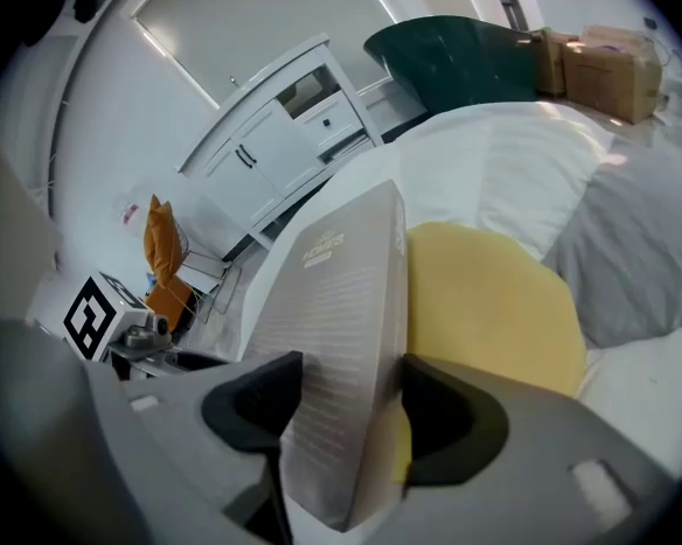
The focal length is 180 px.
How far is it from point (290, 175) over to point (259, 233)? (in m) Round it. That's roughly 0.43 m.
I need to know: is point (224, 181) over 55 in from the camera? no
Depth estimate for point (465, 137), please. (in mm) 251 mm.
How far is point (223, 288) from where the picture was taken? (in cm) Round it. About 145 cm from the camera.
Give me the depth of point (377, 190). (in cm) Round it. It's 14 cm away.
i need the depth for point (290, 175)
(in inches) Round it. Close to 34 in.
